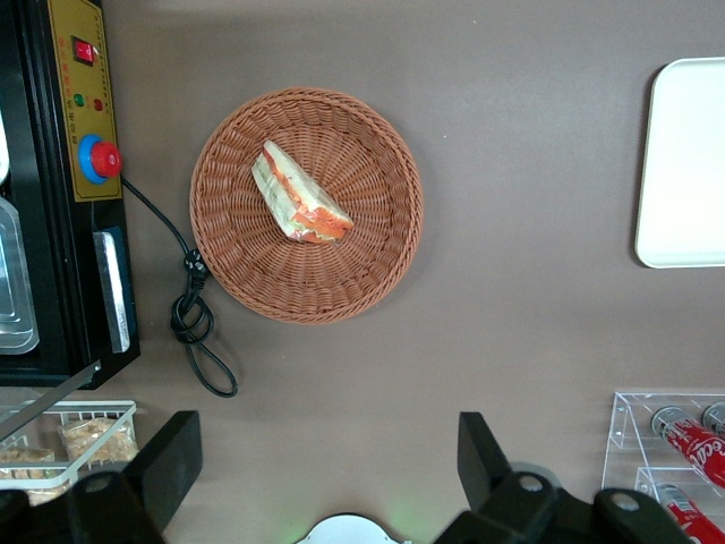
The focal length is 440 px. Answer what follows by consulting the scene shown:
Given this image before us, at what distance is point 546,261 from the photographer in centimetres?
61.0

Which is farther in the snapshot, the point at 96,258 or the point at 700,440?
the point at 700,440

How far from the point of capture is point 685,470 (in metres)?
0.673

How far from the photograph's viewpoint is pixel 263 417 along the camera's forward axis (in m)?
0.674

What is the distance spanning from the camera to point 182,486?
134 mm

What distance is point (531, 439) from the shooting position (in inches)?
26.46

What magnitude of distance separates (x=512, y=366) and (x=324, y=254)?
0.321m

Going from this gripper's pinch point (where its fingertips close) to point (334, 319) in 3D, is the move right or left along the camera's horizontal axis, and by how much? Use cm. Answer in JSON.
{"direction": "left", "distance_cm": 2.8}

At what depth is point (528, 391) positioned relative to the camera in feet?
2.147

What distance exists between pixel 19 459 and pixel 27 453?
0.058 ft

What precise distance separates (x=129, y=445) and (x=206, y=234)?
1.158 ft

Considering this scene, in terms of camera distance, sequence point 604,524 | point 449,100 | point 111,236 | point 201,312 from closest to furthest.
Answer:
point 604,524
point 111,236
point 449,100
point 201,312

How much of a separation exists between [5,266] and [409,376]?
1.788ft

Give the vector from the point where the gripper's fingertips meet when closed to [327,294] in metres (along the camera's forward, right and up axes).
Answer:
(0.437, -0.039, 0.030)

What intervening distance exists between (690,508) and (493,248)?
42.9 cm

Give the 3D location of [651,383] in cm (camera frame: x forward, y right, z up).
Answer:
(64.7, 42.5, -15.7)

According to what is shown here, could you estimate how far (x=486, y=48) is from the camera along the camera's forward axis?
1.808ft

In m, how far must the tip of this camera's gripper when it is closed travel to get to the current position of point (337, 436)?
0.552

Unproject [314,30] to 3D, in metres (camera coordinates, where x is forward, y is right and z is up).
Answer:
(0.551, -0.065, 0.313)

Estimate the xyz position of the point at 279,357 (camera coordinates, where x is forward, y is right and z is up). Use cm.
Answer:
(65.1, -12.8, -11.8)

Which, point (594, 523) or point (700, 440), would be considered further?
point (700, 440)

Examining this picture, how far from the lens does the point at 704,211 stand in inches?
23.14

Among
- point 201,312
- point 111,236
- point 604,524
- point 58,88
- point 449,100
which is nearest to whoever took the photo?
point 604,524

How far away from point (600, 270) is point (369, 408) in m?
0.388

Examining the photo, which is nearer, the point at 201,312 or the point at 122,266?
the point at 122,266

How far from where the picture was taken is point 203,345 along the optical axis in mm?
643

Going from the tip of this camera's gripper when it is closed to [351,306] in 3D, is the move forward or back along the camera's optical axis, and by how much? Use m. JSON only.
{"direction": "forward", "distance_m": 0.412}
